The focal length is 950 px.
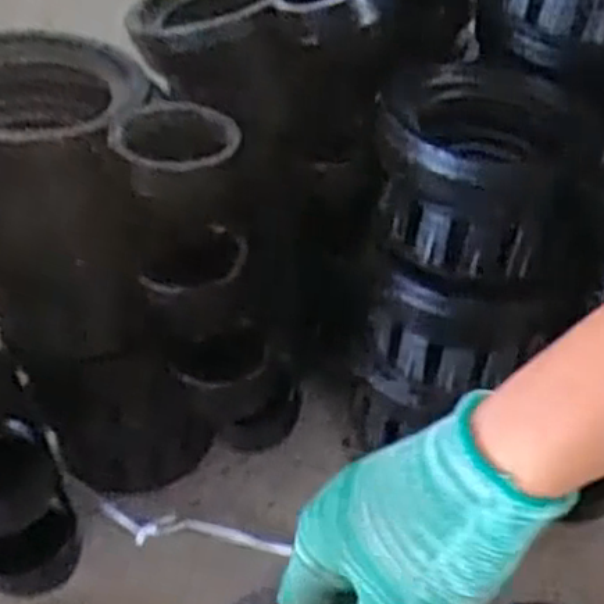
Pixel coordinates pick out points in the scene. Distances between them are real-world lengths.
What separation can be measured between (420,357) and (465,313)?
0.054m

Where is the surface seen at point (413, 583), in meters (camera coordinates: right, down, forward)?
(0.042, 0.106, 0.349)

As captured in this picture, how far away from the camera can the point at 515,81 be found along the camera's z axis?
65.6 cm

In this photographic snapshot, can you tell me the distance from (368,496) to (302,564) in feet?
0.165

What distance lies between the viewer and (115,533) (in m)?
0.789

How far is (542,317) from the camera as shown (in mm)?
615

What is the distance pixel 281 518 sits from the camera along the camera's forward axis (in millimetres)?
827

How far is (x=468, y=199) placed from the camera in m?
0.582

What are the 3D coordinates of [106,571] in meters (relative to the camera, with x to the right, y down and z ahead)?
(-0.153, 0.214, 0.763)

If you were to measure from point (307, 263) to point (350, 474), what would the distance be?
1.219 ft

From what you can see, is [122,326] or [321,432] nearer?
[122,326]

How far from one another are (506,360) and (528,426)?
0.313 m

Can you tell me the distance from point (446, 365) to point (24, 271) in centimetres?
28.3

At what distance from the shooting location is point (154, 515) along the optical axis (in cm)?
80.2

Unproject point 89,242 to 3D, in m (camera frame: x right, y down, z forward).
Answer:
(-0.134, -0.037, 0.632)

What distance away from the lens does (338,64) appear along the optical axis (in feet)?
2.208

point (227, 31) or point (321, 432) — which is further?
point (321, 432)

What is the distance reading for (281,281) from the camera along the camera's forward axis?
758mm

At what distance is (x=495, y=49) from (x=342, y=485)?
40.0 cm

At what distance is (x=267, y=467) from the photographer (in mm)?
828
